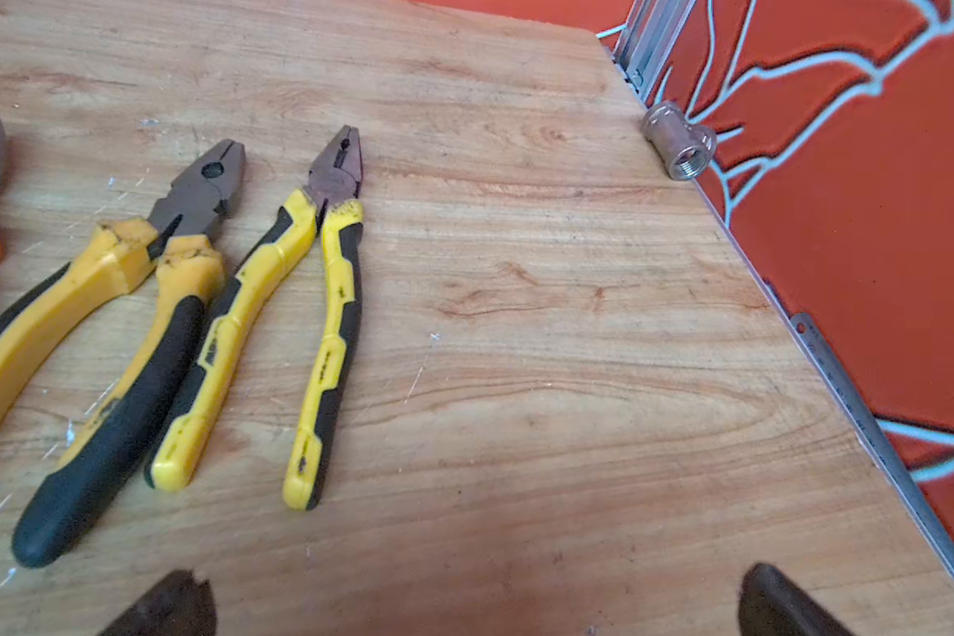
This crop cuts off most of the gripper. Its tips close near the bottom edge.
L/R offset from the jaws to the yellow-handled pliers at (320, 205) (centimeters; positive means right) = -6.8
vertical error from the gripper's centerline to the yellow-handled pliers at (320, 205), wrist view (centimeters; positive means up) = 1.0
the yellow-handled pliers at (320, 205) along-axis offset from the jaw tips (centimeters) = 16.5
